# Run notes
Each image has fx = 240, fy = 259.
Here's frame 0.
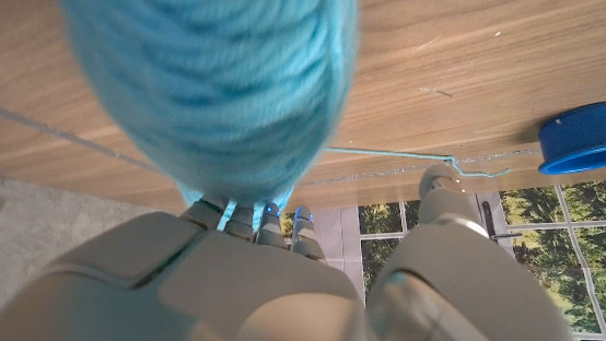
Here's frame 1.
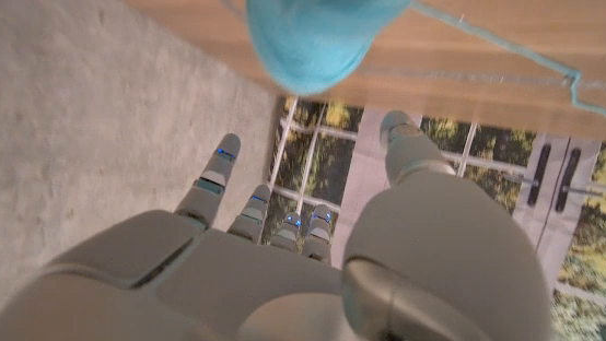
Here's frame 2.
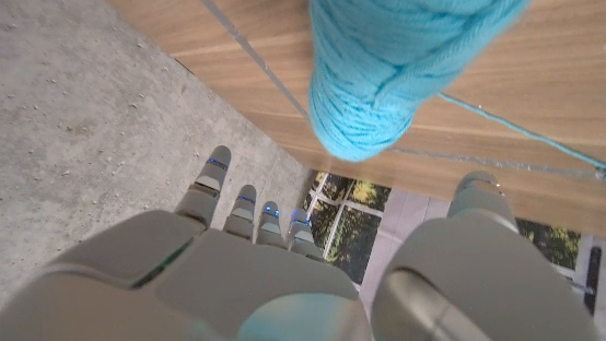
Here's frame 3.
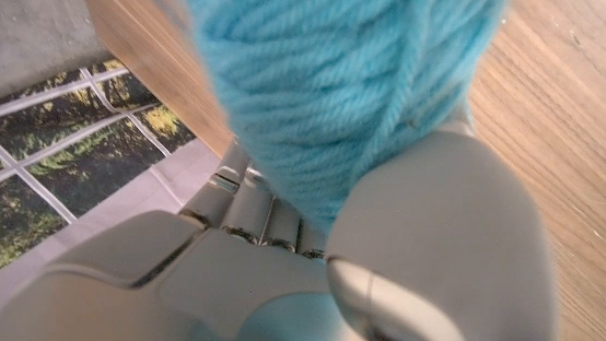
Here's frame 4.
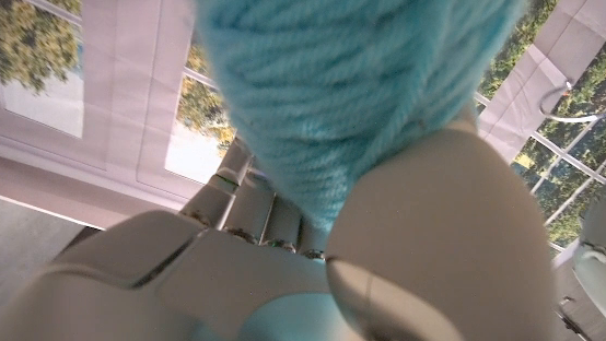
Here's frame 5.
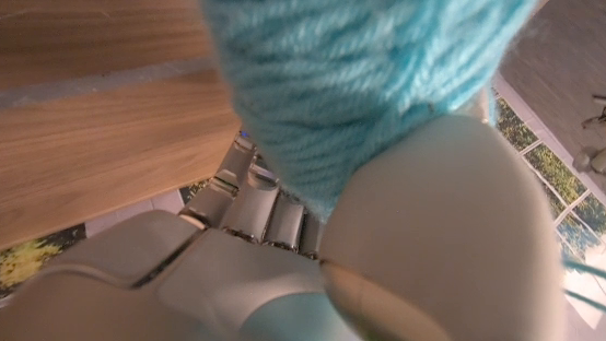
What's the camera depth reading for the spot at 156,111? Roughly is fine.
33 centimetres

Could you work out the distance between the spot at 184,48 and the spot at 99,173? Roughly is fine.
22 centimetres

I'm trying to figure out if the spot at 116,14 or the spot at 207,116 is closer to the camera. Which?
the spot at 116,14

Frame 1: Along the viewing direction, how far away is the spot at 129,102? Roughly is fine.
47 centimetres

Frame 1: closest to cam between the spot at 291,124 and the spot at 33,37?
the spot at 33,37

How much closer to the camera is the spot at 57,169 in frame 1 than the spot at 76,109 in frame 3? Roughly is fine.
15 centimetres

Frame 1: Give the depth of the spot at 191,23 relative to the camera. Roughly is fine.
45 centimetres

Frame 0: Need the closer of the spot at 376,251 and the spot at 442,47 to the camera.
the spot at 442,47

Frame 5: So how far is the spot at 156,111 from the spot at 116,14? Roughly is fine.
12 centimetres

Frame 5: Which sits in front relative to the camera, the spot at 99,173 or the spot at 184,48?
the spot at 184,48

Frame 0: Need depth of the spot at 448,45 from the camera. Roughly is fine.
14 centimetres

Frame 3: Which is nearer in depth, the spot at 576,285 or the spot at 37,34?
the spot at 576,285

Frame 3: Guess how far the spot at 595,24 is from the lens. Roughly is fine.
16 centimetres

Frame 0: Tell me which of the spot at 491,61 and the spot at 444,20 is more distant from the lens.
the spot at 491,61

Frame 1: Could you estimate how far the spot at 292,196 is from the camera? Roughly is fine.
77 centimetres

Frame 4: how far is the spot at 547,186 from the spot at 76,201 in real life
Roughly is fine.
115 centimetres

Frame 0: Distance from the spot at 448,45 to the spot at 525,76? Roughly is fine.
7 centimetres

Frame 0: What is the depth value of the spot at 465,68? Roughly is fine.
15 centimetres

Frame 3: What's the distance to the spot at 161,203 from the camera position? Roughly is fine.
52 centimetres

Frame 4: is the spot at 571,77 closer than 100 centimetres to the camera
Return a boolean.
true

